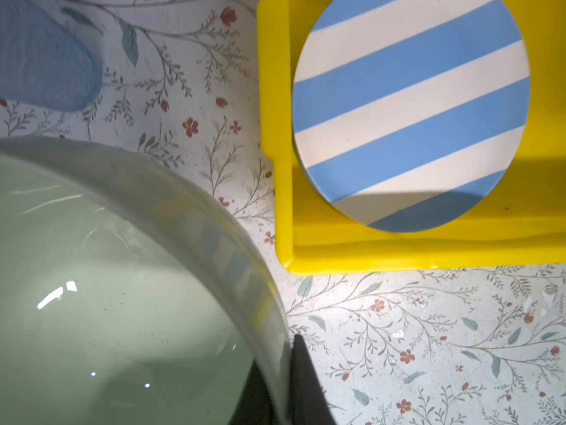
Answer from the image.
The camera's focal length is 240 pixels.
| distance camera to the spot at pixel (417, 45) | 202 millimetres |
| the spot at pixel (552, 97) depth value | 254 millimetres |
| measured depth of the spot at pixel (415, 137) | 212 millimetres |
| far object the spot at pixel (393, 265) vs the spot at pixel (477, 86) | the spot at pixel (477, 86) |
